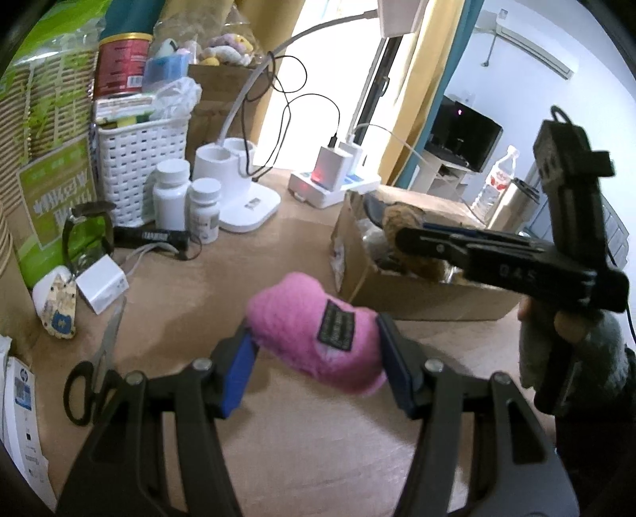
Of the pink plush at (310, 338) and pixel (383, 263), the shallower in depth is the pink plush at (310, 338).
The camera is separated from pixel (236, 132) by 30.3 cm.
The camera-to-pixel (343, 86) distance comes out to 108.1 cm.
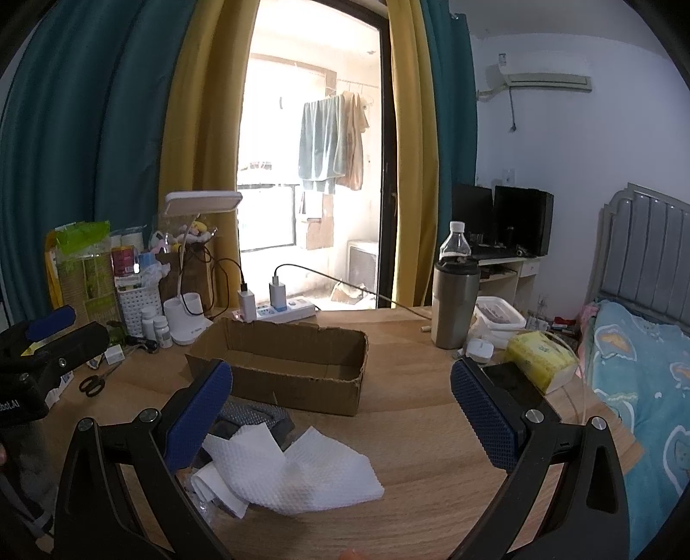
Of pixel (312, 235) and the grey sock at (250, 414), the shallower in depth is the grey sock at (250, 414).
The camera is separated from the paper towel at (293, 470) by 19.4 cm.
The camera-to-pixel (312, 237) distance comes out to 204.9 cm.
